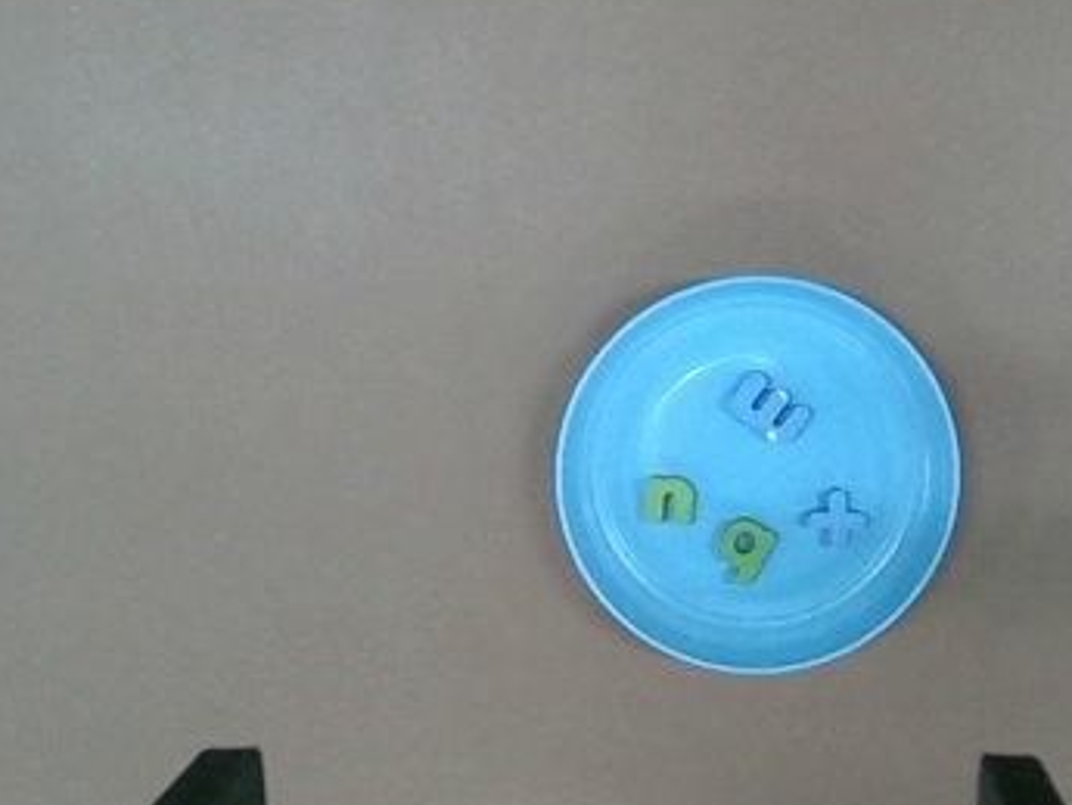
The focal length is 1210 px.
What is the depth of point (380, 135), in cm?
60.0
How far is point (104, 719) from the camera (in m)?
0.629
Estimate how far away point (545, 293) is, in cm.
61.0
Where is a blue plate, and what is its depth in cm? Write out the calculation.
Pixel: (759, 461)
Opposite edges: (557, 475), (958, 475)
Size in the image = 958 − 557 = 401 px
Real size ≈ 19.8 cm
Distance = focal length × real size ÷ size in the image = 1210 × 19.8 ÷ 401 = 59.7 cm
